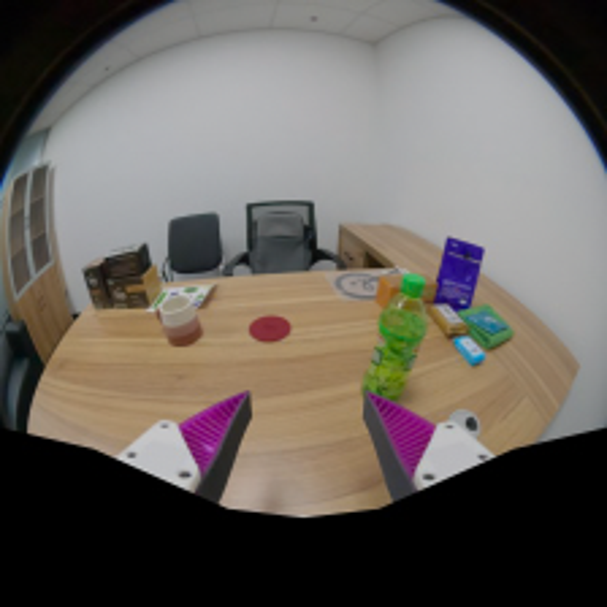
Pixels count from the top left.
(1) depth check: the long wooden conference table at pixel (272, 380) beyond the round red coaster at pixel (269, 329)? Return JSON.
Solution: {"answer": false}
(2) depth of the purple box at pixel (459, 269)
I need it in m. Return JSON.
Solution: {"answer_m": 0.527}
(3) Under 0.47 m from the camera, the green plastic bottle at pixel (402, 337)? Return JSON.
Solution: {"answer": true}
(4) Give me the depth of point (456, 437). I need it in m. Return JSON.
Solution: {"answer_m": 0.073}
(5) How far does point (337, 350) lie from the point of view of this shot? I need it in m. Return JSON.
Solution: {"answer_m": 0.445}
